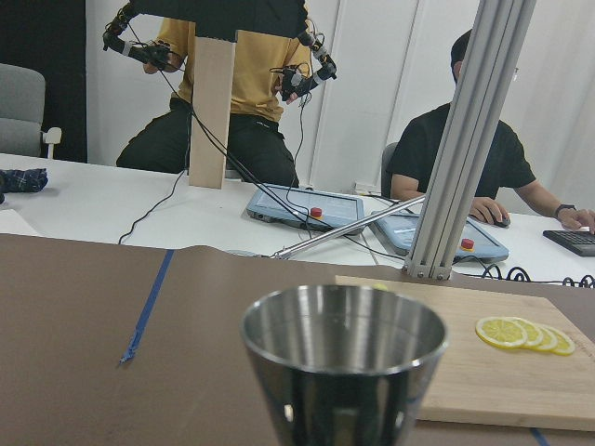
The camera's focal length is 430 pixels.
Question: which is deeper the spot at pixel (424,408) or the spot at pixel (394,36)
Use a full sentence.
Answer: Of the spot at pixel (424,408) and the spot at pixel (394,36), the more remote from the camera is the spot at pixel (394,36).

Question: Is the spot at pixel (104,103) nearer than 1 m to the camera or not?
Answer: no

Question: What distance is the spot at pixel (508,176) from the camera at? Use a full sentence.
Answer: The depth at the spot at pixel (508,176) is 1.62 m.

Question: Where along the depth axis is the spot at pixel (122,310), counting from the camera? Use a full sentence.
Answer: Measured from the camera, the spot at pixel (122,310) is 0.50 m away.

